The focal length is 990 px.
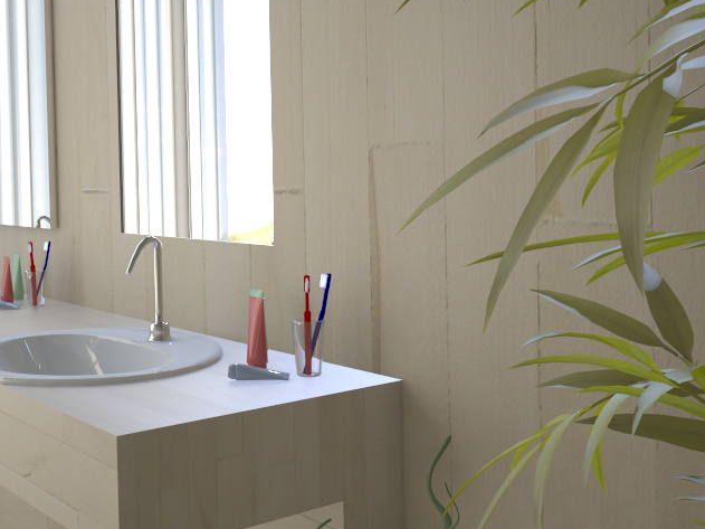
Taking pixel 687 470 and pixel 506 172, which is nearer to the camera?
pixel 687 470

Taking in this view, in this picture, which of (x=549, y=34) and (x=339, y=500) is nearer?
(x=549, y=34)

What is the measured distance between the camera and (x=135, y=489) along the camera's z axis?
54.1 inches

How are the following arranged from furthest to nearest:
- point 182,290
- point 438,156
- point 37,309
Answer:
point 37,309 → point 182,290 → point 438,156

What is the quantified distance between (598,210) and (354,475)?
59 centimetres

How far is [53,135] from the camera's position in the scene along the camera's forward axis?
270cm

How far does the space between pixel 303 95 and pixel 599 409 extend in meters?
1.26

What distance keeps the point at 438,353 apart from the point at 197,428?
0.42m

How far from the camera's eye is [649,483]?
1344 mm

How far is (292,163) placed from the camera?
1.88 meters

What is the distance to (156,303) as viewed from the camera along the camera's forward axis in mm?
2012

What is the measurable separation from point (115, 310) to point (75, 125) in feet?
1.71

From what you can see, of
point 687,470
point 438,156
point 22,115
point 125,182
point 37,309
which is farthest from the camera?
point 22,115

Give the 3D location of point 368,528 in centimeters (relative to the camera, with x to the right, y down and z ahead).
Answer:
(2, 43, 166)

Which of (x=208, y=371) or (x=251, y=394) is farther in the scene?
(x=208, y=371)

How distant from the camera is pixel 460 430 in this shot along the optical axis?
1596 mm

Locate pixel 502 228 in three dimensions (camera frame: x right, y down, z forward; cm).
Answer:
(22, -5, 150)

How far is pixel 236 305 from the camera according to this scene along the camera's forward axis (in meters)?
2.06

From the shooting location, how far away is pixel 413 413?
5.50 ft

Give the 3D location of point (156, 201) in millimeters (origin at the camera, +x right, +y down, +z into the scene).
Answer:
(-460, -147, 2300)

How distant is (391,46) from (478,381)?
1.86ft

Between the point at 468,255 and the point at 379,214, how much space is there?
0.21 m

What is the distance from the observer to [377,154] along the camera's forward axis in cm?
169
